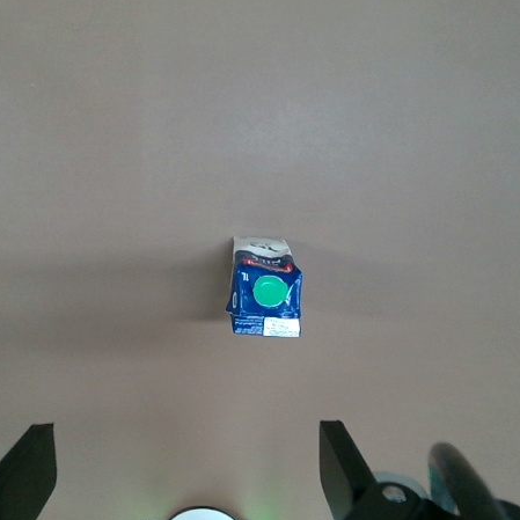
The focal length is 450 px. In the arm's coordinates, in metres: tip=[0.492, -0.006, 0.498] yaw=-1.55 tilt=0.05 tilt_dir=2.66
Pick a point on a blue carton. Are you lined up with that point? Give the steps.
Blue carton: pixel (264, 307)
Where the gripper would land: (214, 251)
Gap right in the image ≈ 0.055 m
Gap up in the image ≈ -0.034 m
Image right, in the arm's axes = (cos(yaw), sin(yaw)) = (cos(-1.55), sin(-1.55)) = (0.021, -1.000)
Image up, in the arm's axes = (-sin(yaw), cos(yaw)) = (1.000, 0.021)
Move = gap right × image right + gap up × image up = 0.055 × (0.021, -1.000) + (-0.034) × (1.000, 0.021) = (-0.033, -0.056) m
Target = tip + move = (0.492, -0.006) + (-0.033, -0.056) = (0.459, -0.062) m
Distance to move = √((-0.033)² + (-0.056)²) = 0.065 m
Lined up (within 0.02 m)? 0.065 ≥ 0.02, so no
